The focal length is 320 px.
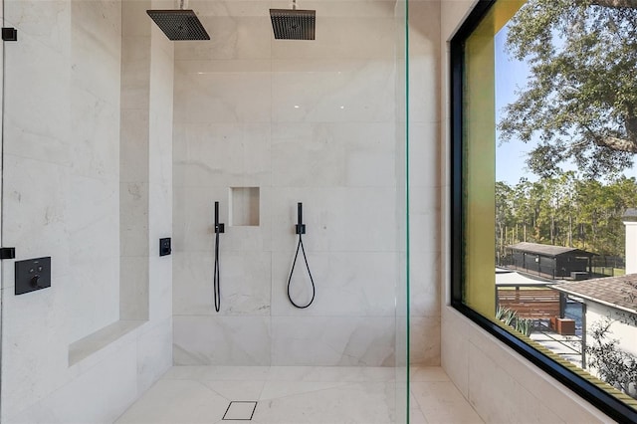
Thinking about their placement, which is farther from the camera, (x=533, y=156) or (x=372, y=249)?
(x=372, y=249)

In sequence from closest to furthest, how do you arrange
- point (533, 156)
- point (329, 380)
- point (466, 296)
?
point (533, 156)
point (329, 380)
point (466, 296)

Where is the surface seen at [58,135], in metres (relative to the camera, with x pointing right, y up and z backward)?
(-0.99, 0.29, -1.23)

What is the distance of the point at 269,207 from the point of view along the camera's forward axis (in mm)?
1715

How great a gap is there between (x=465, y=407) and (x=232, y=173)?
5.72 feet

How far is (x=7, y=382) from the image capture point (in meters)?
1.06

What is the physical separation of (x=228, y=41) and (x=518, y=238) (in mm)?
1759

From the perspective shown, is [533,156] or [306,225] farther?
[306,225]

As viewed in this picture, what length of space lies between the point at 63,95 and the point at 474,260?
2137mm

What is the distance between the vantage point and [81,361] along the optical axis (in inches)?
52.9

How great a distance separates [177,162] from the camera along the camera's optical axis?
1.70 m

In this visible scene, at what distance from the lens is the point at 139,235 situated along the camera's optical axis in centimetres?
168

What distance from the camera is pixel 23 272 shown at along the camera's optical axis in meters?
1.09

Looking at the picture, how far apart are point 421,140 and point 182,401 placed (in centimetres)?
204

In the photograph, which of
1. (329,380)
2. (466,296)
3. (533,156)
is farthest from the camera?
(466,296)

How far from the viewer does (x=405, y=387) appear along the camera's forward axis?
3.91ft

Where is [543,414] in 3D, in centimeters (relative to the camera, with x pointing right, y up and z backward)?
(82, -74, -117)

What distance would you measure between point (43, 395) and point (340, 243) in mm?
1372

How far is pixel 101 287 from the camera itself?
1615 mm

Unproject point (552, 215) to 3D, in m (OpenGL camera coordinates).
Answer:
(0.93, -0.01, -1.28)

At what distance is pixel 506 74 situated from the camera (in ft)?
5.14

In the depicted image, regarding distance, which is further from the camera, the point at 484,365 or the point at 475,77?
the point at 475,77

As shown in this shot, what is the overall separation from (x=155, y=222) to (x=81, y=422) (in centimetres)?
90
